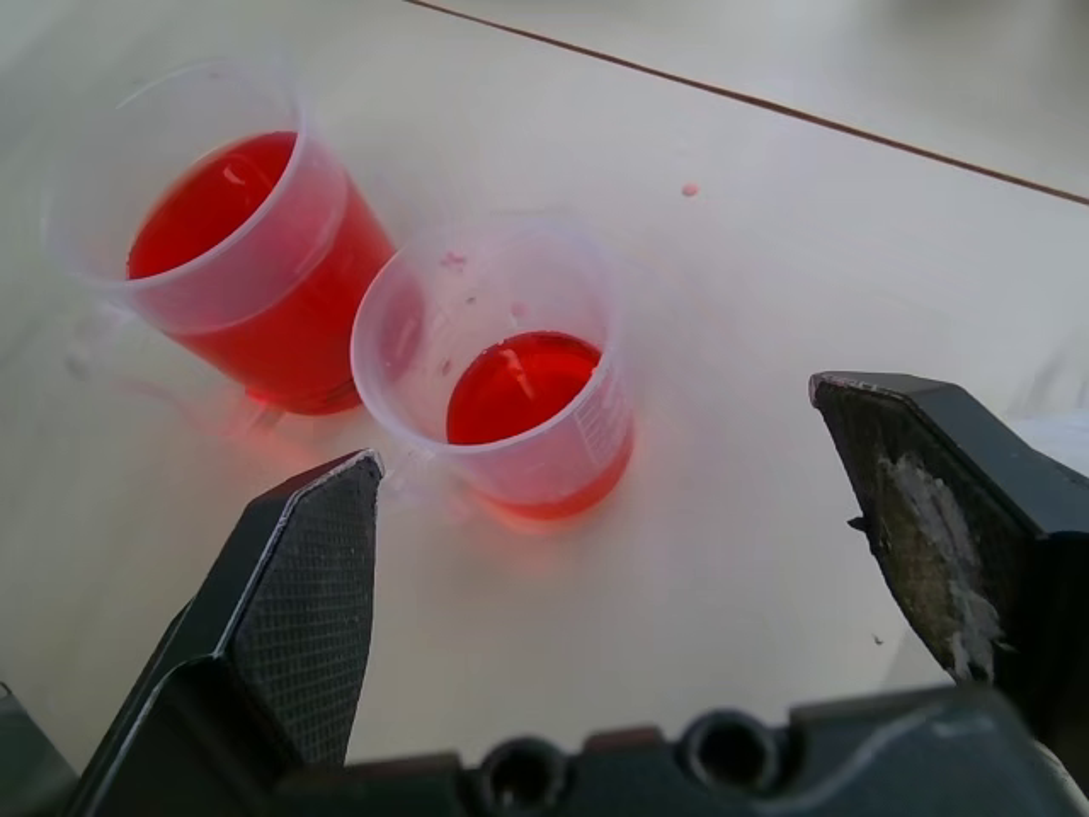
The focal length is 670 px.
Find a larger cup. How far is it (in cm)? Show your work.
Position in the image: (262, 302)
Opposite edges: (172, 338), (311, 123)
Span in the image = √((311 − 172)² + (338 − 123)²) = 256 px
Real span ≈ 8.7 cm
Distance = focal length × real span ÷ span in the image = 670 × 8.7 ÷ 256 = 22.8 cm
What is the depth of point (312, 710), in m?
0.070
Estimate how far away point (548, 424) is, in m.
0.187
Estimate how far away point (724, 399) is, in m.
0.252
